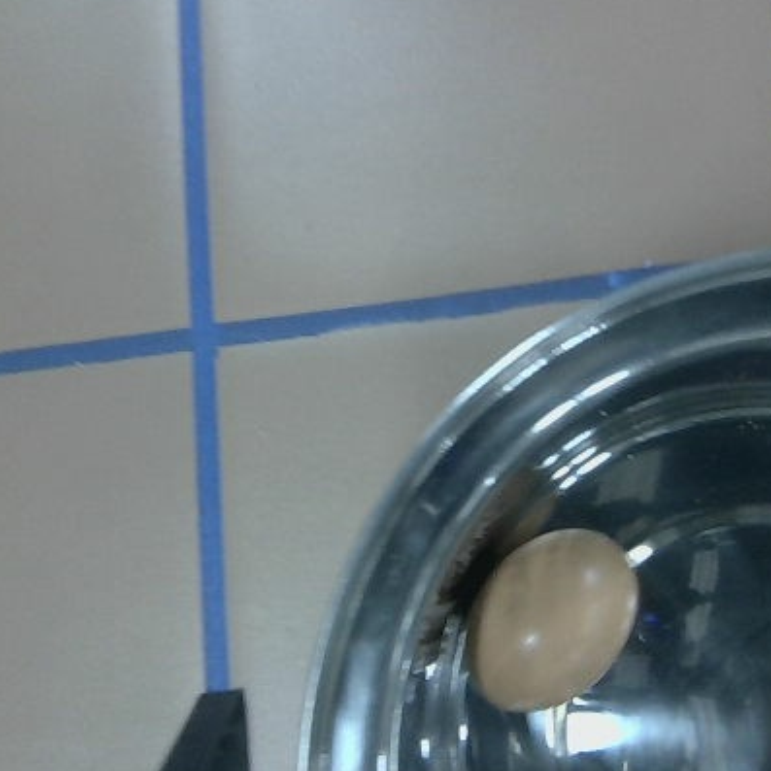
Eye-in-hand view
the smooth tan egg @ (552,618) lateral displacement from the jaws	24 millimeters to the right
TCP approach offset of the smooth tan egg @ (552,618)	105 millimeters
